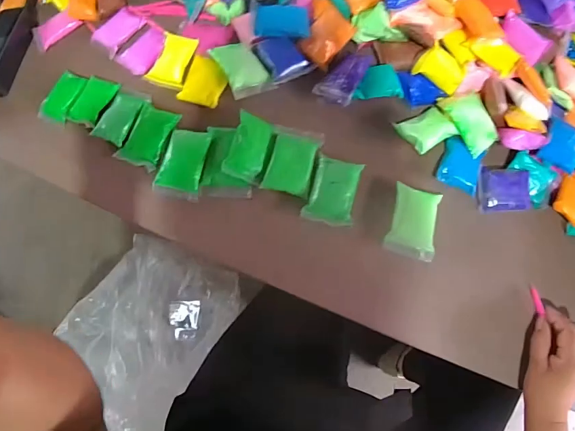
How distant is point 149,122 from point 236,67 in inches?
4.56

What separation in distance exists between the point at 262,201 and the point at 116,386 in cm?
47.5

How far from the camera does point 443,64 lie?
42.7 centimetres

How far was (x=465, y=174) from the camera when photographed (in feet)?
1.42

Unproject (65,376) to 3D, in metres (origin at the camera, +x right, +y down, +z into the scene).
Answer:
(-0.128, 0.091, 0.202)

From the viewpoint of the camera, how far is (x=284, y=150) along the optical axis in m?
0.43

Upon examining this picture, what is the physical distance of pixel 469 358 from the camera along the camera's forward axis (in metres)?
0.40

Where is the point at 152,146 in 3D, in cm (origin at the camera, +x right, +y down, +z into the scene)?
(-14.7, -7.8, 43.9)

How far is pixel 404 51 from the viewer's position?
0.46m

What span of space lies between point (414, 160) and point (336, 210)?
0.11m

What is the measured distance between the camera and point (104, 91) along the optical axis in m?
0.46

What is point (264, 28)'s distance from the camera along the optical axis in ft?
1.48

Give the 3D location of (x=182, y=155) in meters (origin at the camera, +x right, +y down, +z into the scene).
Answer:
(-0.112, -0.065, 0.435)

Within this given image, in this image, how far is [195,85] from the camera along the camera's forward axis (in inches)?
17.79

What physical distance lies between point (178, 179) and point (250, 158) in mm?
81

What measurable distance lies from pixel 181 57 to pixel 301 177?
20.1cm

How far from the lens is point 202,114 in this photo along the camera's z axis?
1.497 feet

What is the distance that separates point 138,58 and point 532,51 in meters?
0.47
